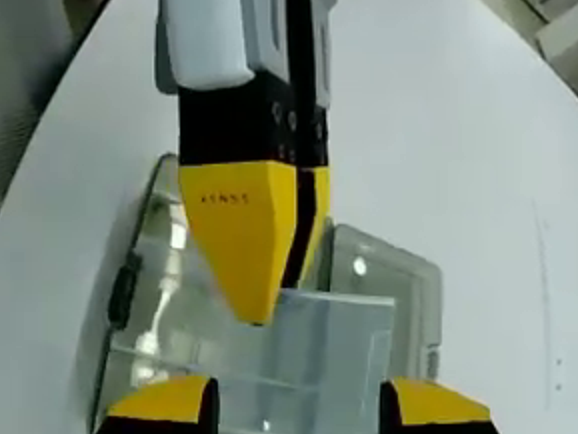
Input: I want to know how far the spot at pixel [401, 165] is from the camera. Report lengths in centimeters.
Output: I'd estimate 39 cm.
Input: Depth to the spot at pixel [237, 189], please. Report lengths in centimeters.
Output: That's 11 cm.
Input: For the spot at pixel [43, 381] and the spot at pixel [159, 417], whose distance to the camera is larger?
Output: The spot at pixel [43, 381], by depth.
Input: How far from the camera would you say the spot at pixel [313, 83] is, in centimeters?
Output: Estimated at 15 cm.
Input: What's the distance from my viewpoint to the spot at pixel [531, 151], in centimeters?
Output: Approximately 58 cm.
